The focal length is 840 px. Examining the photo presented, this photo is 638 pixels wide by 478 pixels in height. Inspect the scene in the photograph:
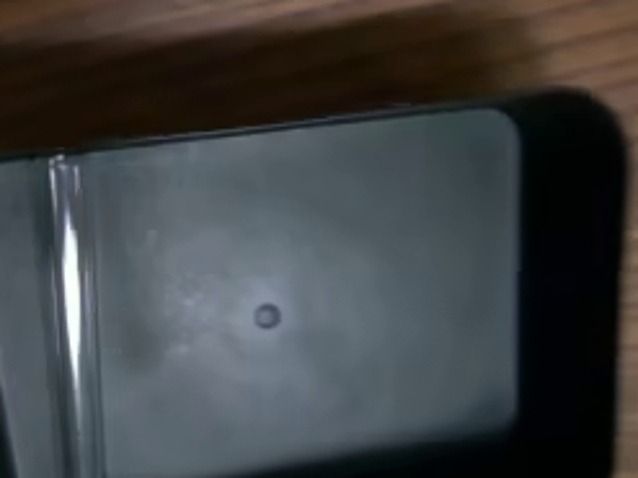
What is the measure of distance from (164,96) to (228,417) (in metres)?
0.100

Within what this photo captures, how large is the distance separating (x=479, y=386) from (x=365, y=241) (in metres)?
0.065

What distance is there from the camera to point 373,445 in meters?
0.275

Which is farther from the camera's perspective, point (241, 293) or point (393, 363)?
point (393, 363)

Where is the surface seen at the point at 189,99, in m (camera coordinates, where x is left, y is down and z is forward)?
(0.037, -0.039, 0.232)

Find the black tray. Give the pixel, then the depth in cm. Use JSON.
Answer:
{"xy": [569, 295], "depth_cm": 25.8}

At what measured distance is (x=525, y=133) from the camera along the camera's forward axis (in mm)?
261

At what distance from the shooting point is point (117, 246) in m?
0.235

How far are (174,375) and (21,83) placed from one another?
0.096 metres

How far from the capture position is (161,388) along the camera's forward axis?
9.86 inches

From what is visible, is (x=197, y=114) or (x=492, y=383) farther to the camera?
(x=492, y=383)

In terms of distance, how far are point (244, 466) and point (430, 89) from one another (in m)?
0.130

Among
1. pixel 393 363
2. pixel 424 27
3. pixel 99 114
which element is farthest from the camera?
pixel 393 363

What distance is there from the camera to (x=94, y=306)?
0.238 metres

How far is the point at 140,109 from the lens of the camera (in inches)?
9.03

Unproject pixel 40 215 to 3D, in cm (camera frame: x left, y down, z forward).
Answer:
(7.8, -0.7, 22.7)

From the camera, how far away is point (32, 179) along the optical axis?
0.224m

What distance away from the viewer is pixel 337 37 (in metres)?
0.240
